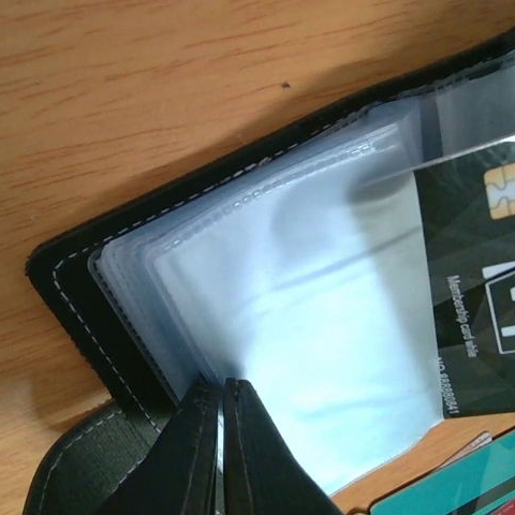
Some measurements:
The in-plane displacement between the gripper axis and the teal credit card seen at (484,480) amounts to 11.2 cm to the right and 9.2 cm down.
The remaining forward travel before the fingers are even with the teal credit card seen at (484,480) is 4.9 cm.
